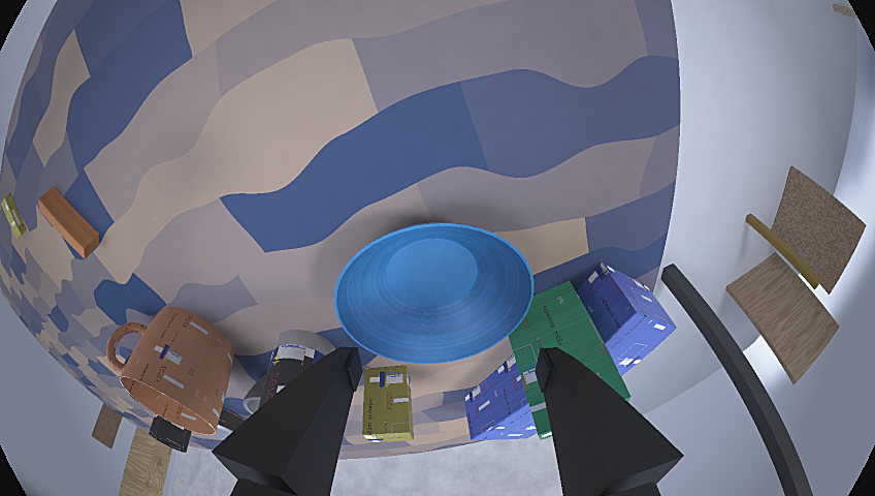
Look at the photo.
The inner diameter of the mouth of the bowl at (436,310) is 11 centimeters.
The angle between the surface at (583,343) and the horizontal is 90°.
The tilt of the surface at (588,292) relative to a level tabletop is 90°.
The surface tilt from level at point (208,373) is 88°.
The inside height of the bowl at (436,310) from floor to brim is 3 centimeters.
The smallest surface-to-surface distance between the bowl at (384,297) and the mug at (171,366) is 14 centimeters.
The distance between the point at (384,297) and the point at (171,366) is 18 centimeters.
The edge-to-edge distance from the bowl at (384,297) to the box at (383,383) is 5 centimeters.
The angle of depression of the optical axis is 53°.
